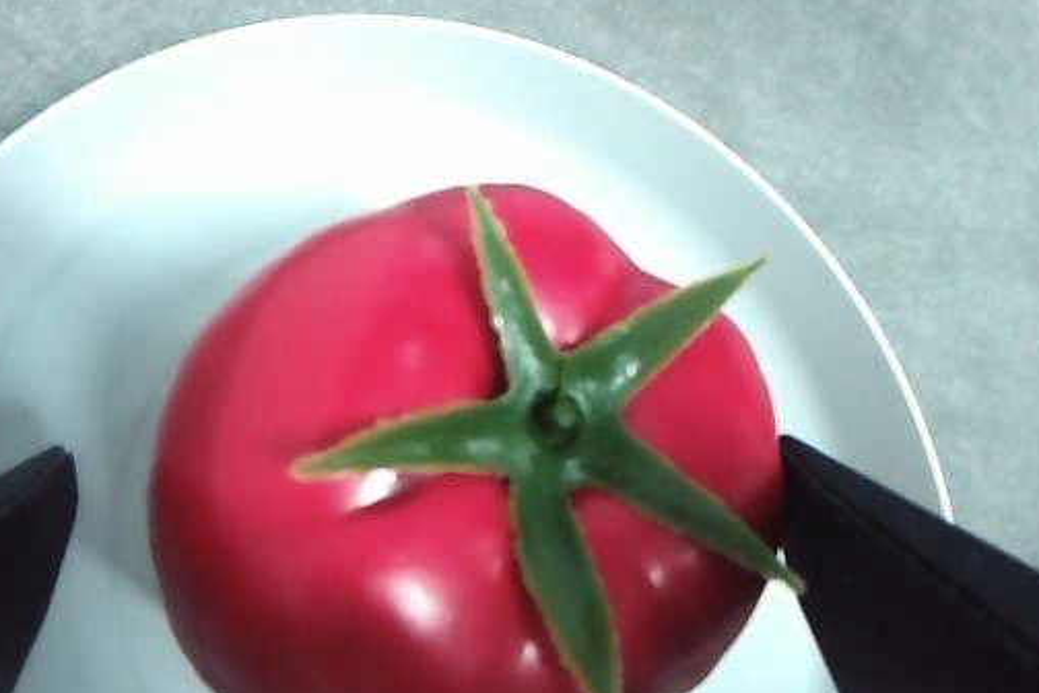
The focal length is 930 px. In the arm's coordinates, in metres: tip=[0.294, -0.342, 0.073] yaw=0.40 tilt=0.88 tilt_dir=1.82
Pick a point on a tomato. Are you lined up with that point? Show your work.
Tomato: pixel (407, 590)
Going straight down, the gripper lands at: (433, 467)
Offset right in the picture ≈ -0.009 m
Offset up in the picture ≈ -0.020 m
Picture right, in the arm's axes = (cos(yaw), sin(yaw)) = (cos(0.40), sin(0.40)) = (0.921, 0.389)
Picture up, in the arm's axes = (-sin(yaw), cos(yaw)) = (-0.389, 0.921)
Move = offset right · picture right + offset up · picture up = -0.009 · (0.921, 0.389) + (-0.020) · (-0.389, 0.921) = (-0.001, -0.022) m
New position = tip + move = (0.294, -0.342) + (-0.001, -0.022) = (0.293, -0.364) m
Distance to move = √((-0.001)² + (-0.022)²) = 0.022 m
Lined up (within 0.02 m)? 0.022 ≥ 0.02, so no
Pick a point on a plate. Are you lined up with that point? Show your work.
Plate: pixel (31, 318)
Going straight down, the gripper lands at: (433, 467)
Offset right in the picture ≈ -0.062 m
Offset up in the picture ≈ 0.033 m
Picture right, in the arm's axes = (cos(yaw), sin(yaw)) = (cos(0.40), sin(0.40)) = (0.921, 0.389)
Picture up, in the arm's axes = (-sin(yaw), cos(yaw)) = (-0.389, 0.921)
Move = offset right · picture right + offset up · picture up = -0.062 · (0.921, 0.389) + 0.033 · (-0.389, 0.921) = (-0.070, 0.006) m
New position = tip + move = (0.294, -0.342) + (-0.070, 0.006) = (0.224, -0.336) m
Distance to move = √((-0.070)² + 0.006²) = 0.070 m
Lined up (within 0.02 m)? 0.070 ≥ 0.02, so no
